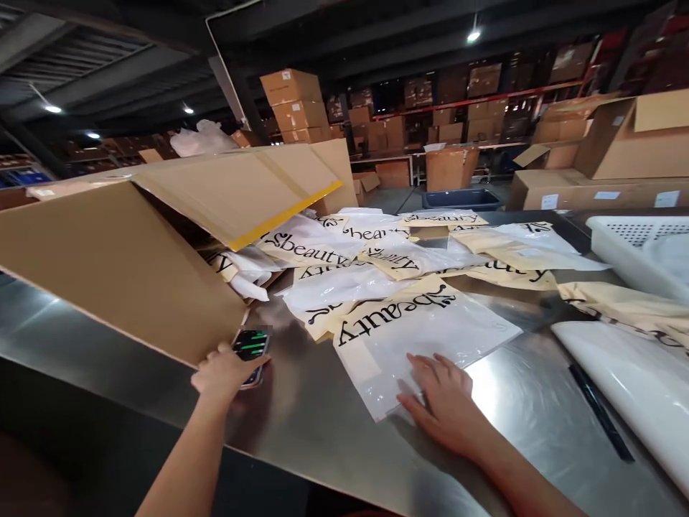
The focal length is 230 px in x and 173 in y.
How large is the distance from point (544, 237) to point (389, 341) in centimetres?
67.7

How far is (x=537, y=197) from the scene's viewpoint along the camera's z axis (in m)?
1.468

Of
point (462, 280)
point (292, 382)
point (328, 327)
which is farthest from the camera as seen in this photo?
point (292, 382)

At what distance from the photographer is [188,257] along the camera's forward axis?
0.502 m

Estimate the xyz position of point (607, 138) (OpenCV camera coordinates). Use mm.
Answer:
(1629, -984, 1272)

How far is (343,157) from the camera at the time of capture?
996 millimetres

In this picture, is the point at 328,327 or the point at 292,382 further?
the point at 292,382

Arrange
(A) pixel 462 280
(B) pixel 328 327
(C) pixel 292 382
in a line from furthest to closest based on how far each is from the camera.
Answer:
(C) pixel 292 382
(A) pixel 462 280
(B) pixel 328 327

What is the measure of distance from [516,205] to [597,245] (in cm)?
129.9

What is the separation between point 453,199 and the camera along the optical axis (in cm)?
160.2

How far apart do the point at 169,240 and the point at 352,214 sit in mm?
699

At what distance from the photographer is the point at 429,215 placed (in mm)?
984

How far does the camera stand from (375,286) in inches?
23.54

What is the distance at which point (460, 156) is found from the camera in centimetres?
291.0

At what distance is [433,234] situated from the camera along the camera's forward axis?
3.094 ft

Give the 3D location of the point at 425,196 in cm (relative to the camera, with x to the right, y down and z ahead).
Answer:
(60.8, -60.6, 162.3)

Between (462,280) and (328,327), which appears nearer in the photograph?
(328,327)

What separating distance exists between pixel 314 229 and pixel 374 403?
70.7cm

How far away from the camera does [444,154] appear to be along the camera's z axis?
2.922 metres

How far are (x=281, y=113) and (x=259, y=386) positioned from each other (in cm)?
381.6

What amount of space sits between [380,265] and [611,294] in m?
0.453

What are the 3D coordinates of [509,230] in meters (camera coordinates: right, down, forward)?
(0.571, -0.126, 0.743)
